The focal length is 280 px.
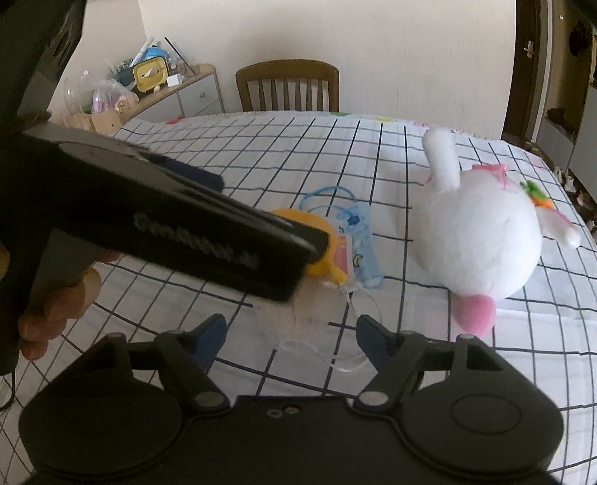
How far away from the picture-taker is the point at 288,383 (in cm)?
15.7

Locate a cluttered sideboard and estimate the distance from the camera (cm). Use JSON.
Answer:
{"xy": [149, 89], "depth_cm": 83.5}

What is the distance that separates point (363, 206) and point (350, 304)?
98mm

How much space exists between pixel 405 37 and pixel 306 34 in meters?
0.38

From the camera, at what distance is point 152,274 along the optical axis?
23.3 centimetres

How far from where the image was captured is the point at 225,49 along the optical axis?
926 mm

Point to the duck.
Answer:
(298,220)

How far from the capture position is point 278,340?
177mm

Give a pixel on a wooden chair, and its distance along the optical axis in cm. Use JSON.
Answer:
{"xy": [287, 85], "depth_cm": 96.4}

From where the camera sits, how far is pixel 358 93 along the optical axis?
3.179 feet

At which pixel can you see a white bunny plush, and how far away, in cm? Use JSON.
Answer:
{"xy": [477, 231], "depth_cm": 14.0}

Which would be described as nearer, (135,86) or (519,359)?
(519,359)

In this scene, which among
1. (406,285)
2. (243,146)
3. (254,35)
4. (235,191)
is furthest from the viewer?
(254,35)

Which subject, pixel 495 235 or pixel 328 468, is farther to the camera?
pixel 495 235

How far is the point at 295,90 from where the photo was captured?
96.1cm

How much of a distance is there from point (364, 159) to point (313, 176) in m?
0.07

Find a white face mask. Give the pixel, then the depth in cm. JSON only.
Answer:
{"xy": [298, 320], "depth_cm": 18.6}

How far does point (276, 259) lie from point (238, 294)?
14.6 cm

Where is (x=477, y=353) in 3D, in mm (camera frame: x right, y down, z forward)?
(61, 33, 73)

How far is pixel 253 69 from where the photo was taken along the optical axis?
91.3 cm

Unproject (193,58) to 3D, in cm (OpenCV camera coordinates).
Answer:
(-45.5, -89.4, 97.4)

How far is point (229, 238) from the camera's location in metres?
0.07
